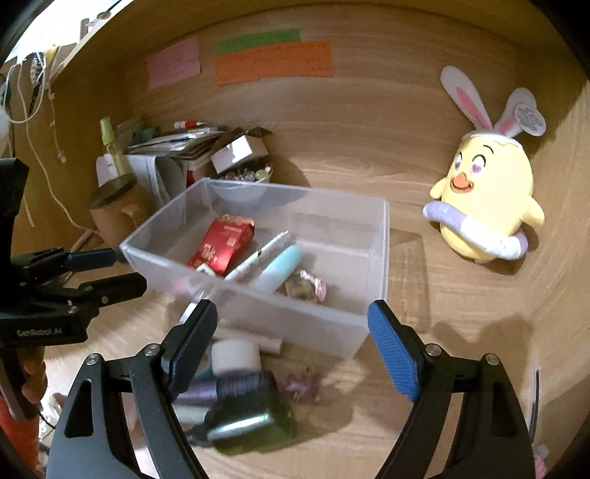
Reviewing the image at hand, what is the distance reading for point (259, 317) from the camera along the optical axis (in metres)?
0.175

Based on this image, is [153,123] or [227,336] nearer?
[227,336]

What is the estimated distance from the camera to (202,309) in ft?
0.318

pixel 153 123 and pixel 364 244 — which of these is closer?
pixel 364 244

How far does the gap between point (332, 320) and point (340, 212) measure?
0.520 ft

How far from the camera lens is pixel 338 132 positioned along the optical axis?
0.333 metres

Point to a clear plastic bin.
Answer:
[295,320]

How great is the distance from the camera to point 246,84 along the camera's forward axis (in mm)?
314

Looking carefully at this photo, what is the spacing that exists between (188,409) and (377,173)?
0.407 m

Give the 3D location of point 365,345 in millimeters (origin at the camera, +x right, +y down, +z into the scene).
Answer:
(69, 93, 187)

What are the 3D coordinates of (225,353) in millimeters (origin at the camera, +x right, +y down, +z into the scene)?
(-49, 82, 153)

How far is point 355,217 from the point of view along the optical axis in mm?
262

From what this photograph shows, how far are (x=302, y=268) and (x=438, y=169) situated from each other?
28.6cm

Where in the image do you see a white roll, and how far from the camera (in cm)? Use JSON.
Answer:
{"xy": [236, 355], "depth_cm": 15.2}

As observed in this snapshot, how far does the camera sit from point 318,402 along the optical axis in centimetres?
15.0

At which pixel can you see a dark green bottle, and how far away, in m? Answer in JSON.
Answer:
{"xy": [250, 412], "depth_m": 0.111}

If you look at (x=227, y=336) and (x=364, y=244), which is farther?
(x=364, y=244)

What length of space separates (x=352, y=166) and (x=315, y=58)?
19.5 centimetres

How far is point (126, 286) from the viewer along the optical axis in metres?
0.125

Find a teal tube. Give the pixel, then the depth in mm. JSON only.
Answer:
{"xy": [280, 265], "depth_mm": 242}

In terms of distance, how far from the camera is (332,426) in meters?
0.132
